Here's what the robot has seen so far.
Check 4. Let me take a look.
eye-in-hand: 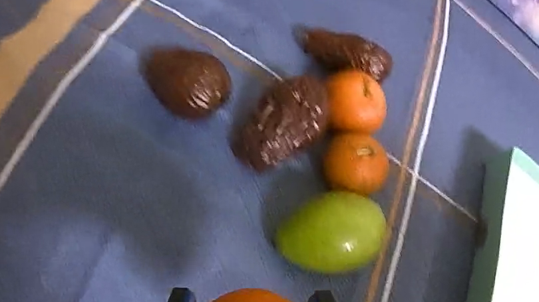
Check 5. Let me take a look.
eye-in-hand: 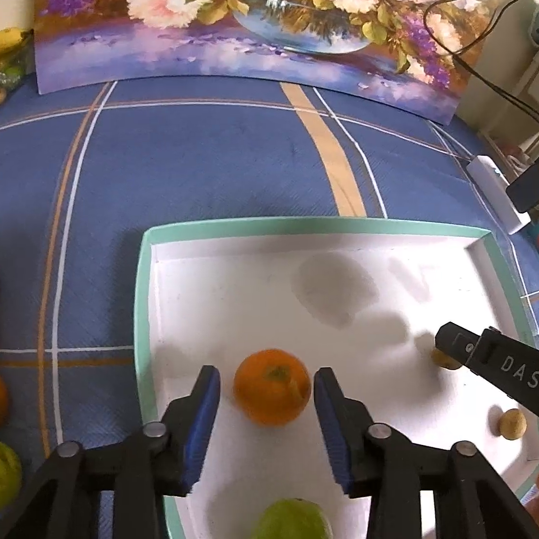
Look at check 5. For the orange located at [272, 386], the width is 35 millimeters.
